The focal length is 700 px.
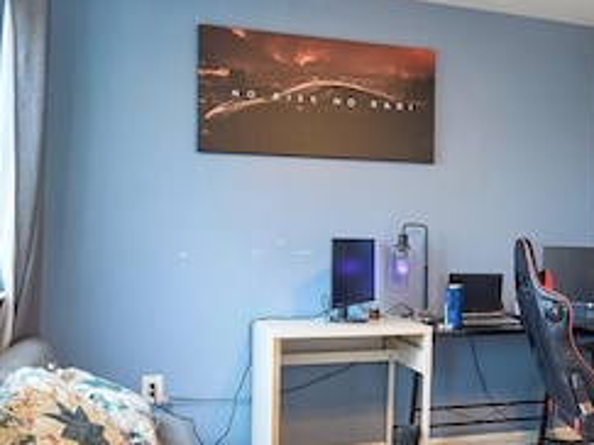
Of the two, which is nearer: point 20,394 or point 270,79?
point 20,394

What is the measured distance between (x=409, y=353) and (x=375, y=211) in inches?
34.1

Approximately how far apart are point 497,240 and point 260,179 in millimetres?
1460

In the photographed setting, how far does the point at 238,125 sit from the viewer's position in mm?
3858

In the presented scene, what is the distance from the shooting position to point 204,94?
3831 millimetres

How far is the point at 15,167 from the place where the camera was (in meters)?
3.24

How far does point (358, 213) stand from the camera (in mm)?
3968

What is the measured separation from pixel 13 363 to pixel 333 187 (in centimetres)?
186

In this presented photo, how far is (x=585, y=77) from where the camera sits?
4.29 meters

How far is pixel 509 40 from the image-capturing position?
420 cm

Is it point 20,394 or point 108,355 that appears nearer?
point 20,394

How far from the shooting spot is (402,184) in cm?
402

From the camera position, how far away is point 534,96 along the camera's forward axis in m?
4.22

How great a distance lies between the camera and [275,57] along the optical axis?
12.8 feet

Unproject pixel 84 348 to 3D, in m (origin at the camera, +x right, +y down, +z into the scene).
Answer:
(-1.00, 0.63, 3.70)

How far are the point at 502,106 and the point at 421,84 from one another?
21.9 inches

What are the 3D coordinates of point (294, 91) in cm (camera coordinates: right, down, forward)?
(2, -71, 391)

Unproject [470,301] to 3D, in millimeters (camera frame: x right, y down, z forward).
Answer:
(1002, 454, 3873)

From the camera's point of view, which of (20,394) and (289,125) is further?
(289,125)

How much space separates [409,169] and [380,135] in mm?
263

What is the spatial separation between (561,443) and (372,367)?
125 centimetres
